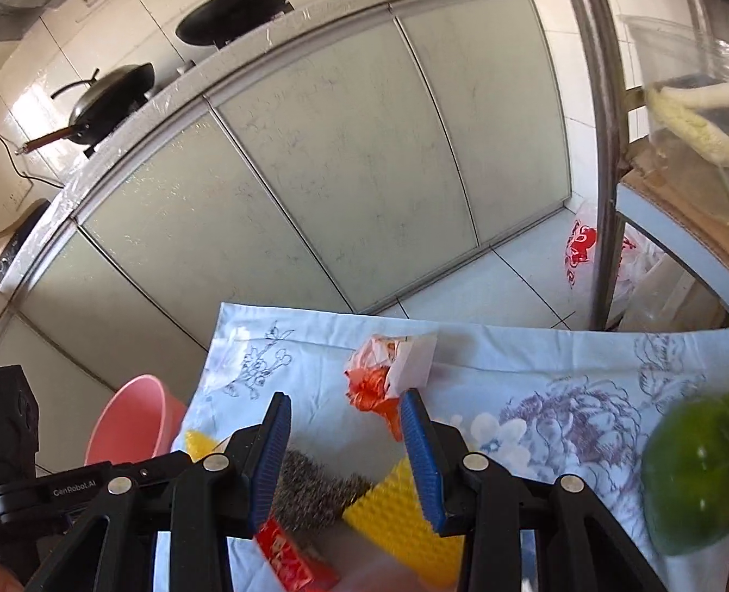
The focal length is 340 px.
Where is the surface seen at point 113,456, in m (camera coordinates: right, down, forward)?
(-0.396, 0.251, 0.375)

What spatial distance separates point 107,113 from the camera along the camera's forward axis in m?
0.57

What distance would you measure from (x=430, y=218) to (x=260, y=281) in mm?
439

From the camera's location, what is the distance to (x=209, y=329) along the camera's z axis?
80.5cm

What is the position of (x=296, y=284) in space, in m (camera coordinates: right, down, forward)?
(-0.166, -0.030, 0.803)

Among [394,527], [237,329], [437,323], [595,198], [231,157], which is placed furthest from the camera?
[595,198]

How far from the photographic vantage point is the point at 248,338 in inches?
13.64

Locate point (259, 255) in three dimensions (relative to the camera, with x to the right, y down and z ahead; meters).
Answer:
(-0.236, -0.094, 0.726)

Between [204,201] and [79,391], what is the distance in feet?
2.23

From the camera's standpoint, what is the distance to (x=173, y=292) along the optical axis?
2.322 ft

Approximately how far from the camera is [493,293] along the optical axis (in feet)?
2.80

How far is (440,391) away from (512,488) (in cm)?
16.7

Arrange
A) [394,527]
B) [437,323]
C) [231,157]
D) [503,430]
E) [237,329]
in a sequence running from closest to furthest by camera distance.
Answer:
[394,527] → [503,430] → [437,323] → [237,329] → [231,157]

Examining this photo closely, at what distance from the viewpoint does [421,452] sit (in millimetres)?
88

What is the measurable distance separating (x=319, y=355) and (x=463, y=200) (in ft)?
2.14

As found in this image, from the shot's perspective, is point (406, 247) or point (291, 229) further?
point (406, 247)

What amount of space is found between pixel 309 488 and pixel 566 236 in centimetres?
99.7

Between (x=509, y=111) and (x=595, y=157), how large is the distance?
0.28 metres

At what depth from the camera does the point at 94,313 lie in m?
0.66

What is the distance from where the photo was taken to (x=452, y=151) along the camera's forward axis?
702 mm

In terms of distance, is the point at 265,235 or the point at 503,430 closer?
the point at 503,430

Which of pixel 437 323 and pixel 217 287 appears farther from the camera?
pixel 217 287

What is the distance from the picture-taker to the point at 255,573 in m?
0.18
